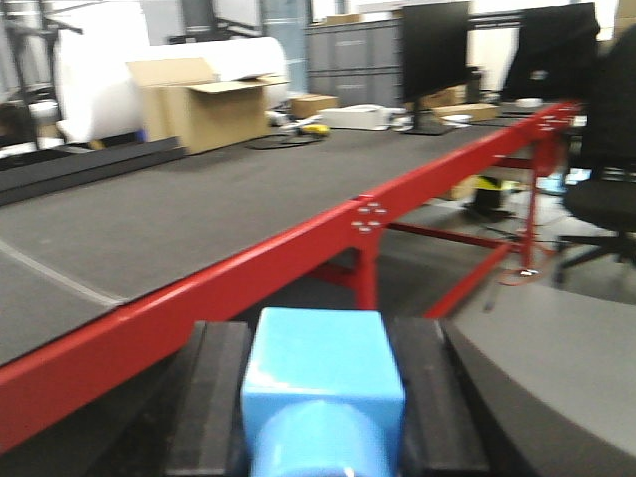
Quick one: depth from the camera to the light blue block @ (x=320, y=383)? 9.3 cm
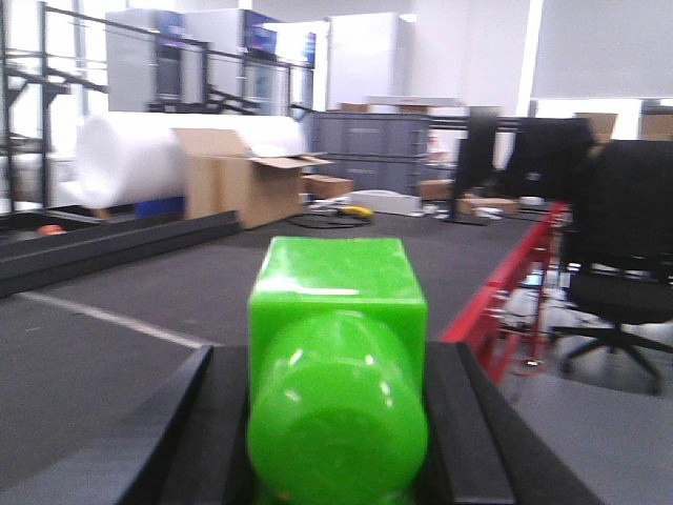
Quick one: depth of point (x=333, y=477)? 8.7 cm
